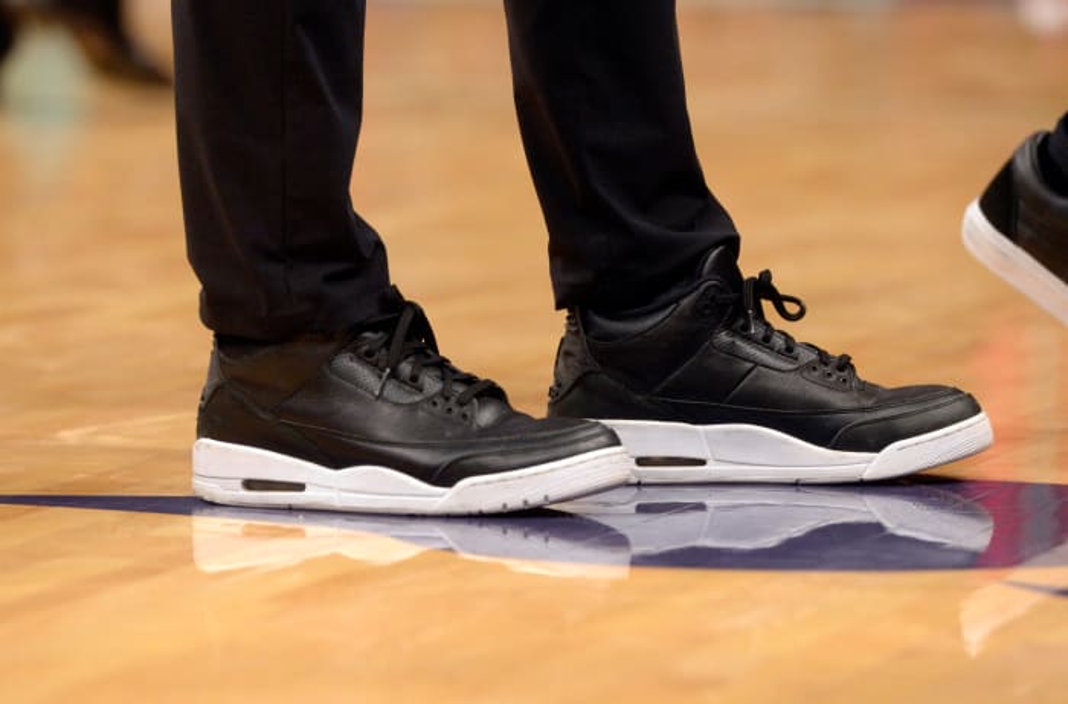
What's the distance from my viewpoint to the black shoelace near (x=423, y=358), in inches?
86.3 in
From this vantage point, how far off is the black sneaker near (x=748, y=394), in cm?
225.2 cm
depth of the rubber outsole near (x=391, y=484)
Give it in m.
2.156 m
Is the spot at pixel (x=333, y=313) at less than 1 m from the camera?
nope
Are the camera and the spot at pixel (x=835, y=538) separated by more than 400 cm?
nope
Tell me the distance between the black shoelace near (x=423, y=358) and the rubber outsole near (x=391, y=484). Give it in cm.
9.5 cm
